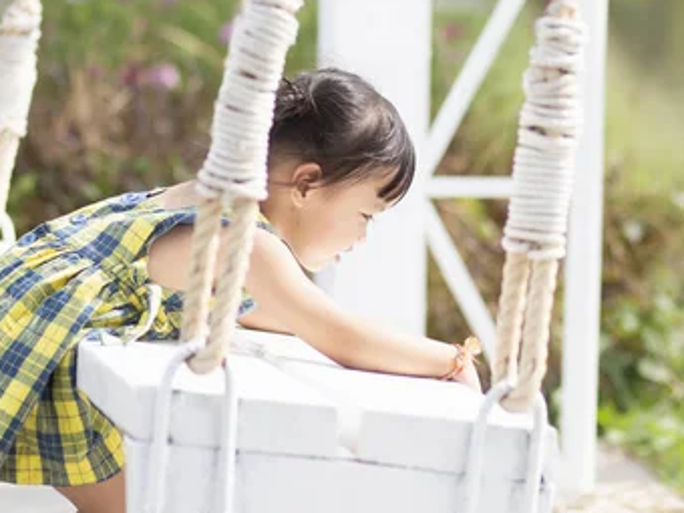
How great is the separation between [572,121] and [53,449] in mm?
1333

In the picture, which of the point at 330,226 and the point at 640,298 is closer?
the point at 330,226

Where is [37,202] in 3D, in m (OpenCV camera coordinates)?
(-0.92, -0.16, 10.36)

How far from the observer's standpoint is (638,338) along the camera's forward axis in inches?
427

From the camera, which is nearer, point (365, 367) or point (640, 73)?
point (365, 367)

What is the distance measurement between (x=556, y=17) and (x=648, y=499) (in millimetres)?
4816

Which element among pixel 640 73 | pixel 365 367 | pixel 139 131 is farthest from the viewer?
pixel 640 73

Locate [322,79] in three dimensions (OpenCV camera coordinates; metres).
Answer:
(-0.03, -0.27, 5.21)

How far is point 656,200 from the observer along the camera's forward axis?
11041 mm

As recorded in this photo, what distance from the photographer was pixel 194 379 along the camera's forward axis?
3.74 m

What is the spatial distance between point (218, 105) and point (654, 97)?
645 inches

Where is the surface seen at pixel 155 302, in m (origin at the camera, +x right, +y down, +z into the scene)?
(-0.26, 0.07, 4.83)

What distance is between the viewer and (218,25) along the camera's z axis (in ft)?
39.3

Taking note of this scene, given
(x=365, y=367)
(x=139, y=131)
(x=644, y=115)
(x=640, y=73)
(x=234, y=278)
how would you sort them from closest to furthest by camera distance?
(x=234, y=278)
(x=365, y=367)
(x=139, y=131)
(x=644, y=115)
(x=640, y=73)

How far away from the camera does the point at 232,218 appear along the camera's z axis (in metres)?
3.67

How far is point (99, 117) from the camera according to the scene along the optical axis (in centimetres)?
1050

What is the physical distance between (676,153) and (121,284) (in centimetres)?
1265

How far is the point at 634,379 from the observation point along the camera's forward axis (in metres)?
10.8

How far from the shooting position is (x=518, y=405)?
3681 mm

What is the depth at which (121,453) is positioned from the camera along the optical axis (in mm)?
4853

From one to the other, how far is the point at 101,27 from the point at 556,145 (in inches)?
330

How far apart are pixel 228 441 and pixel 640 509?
182 inches

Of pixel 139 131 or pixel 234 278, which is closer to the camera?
pixel 234 278
